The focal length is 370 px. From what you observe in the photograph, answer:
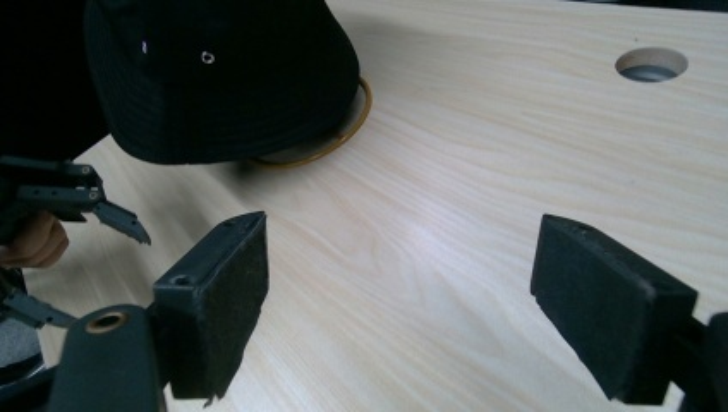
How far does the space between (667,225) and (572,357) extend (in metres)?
0.106

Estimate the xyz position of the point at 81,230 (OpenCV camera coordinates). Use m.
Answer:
(-0.321, 0.029, 0.421)

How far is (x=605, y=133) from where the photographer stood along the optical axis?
286 millimetres

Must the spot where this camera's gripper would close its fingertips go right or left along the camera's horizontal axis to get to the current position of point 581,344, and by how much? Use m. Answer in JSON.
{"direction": "right", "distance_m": 0.038}

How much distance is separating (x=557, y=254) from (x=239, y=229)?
2.92 inches

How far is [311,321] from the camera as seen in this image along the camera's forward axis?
26.4 cm

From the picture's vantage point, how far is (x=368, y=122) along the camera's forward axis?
381mm

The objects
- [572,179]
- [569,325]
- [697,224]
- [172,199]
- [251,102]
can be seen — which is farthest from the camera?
[172,199]

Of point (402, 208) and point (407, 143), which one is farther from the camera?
point (407, 143)

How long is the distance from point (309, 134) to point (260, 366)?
0.193 m

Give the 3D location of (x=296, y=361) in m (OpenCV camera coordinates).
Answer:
(-0.045, 0.105, 0.250)

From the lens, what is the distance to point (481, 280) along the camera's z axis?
0.802 feet

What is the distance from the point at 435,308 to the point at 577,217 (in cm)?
11.5

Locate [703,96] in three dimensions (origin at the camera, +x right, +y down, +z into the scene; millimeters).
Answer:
(255, -82, 279)

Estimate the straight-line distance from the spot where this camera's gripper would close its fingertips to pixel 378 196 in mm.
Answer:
205

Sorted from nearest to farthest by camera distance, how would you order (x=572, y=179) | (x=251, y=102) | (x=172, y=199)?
1. (x=572, y=179)
2. (x=251, y=102)
3. (x=172, y=199)

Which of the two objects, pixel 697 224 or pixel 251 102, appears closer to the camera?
pixel 697 224

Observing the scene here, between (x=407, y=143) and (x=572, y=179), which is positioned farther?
(x=407, y=143)

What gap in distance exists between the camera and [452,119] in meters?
0.347

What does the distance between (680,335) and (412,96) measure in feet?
1.145

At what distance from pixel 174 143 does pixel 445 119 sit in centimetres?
23.5

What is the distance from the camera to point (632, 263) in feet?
0.230

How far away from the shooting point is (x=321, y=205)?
330 millimetres

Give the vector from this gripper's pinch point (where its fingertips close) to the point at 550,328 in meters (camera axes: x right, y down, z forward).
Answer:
(0.099, 0.065, 0.102)

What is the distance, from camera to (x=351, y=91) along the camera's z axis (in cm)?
36.0

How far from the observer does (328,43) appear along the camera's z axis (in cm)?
34.2

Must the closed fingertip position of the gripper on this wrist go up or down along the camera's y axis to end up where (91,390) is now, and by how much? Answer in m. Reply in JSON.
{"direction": "down", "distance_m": 0.017}
